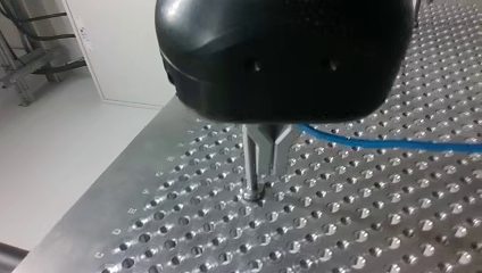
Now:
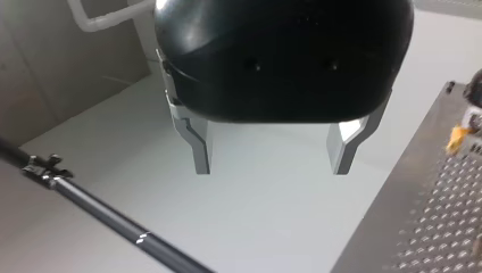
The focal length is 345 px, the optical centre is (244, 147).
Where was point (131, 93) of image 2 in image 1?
out of view
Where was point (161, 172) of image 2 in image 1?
[3, 170]
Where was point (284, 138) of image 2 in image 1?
[150, 110]
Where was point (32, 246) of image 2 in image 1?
out of view
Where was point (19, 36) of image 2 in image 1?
out of view
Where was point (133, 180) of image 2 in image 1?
out of view
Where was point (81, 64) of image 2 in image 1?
out of view
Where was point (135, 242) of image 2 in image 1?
out of view
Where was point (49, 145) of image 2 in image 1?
out of view
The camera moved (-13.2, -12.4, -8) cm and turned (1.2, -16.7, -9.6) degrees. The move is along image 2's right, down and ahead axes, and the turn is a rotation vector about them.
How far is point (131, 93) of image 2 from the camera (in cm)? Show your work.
In image 1: out of view, so can't triangulate
Depth by eye ≈ 247.6 cm
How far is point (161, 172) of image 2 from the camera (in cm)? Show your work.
In image 1: (3, 170)
Lens distortion: small
With the camera's turn undone = (3, 170) rotated by (-1.2, 16.7, 9.6) degrees = (129, 146)
Parallax in x = 129 − 161 = -32 px
Pixels from centre = 129 − 244 = -115 px
Depth = (focal length × move right − pixels from centre × move ahead) / parallax = (345 × (-13.2) − (-115) × (-8)) / (-32) = (-4554 − 920) / (-32) = -5474 / (-32) = 171.1 cm
